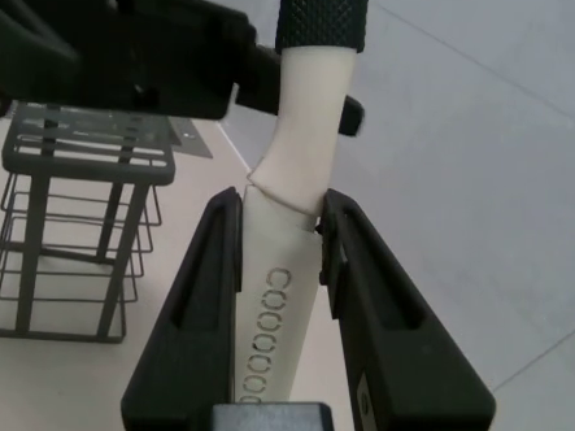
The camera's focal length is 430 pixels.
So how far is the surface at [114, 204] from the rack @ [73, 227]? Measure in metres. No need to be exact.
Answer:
0.08 m
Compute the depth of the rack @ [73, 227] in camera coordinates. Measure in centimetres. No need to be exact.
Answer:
48 cm
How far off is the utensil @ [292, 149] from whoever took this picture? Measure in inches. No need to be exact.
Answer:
4 in
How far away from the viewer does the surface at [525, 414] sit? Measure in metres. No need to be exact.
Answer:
0.49 m
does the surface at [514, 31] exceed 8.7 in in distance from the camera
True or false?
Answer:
true
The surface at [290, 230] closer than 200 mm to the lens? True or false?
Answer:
true
